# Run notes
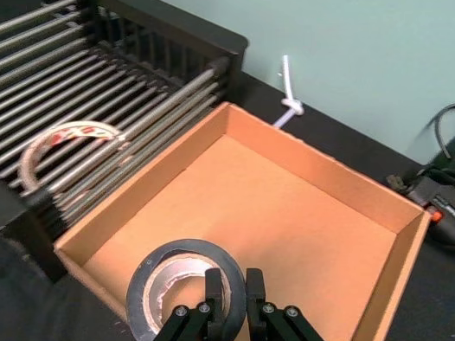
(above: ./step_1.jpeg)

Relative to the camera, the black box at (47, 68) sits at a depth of 386 mm.
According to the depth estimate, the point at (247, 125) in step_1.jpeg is 331 mm from the camera.
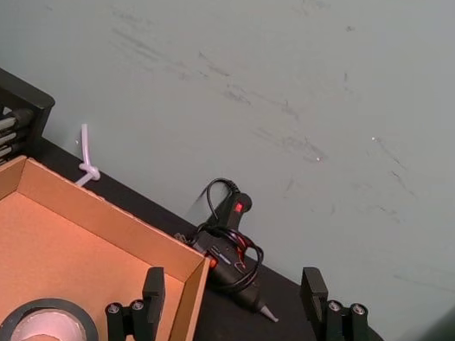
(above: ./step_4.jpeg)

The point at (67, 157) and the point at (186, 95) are 165 mm apart.
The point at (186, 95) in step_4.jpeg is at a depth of 383 mm.
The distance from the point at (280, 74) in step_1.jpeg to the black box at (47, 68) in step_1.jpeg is 271 mm.
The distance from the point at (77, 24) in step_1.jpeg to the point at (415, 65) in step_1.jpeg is 363 mm.
